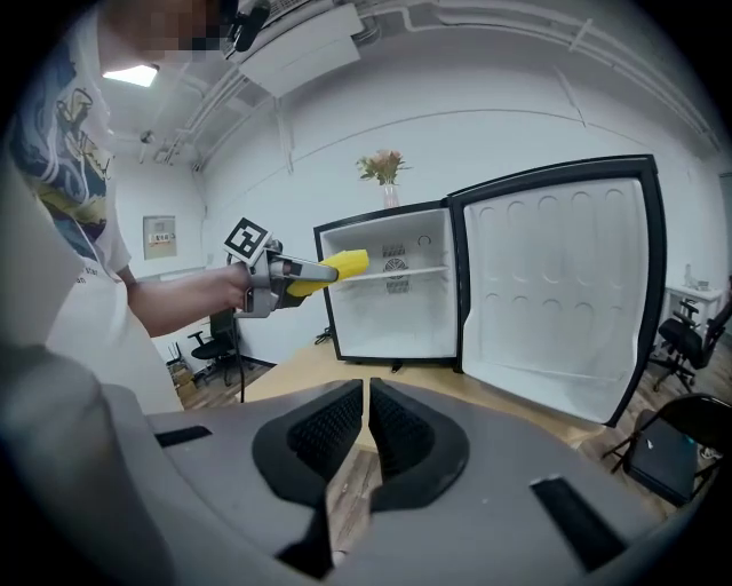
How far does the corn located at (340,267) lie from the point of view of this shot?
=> About 29.9 cm
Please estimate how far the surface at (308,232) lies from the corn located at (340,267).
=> About 120.1 cm
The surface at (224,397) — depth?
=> About 131.8 cm
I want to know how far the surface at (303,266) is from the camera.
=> About 26.4 cm
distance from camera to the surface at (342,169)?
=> About 114.7 cm
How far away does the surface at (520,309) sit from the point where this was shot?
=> About 27.7 cm
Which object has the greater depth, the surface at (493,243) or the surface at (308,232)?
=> The surface at (308,232)
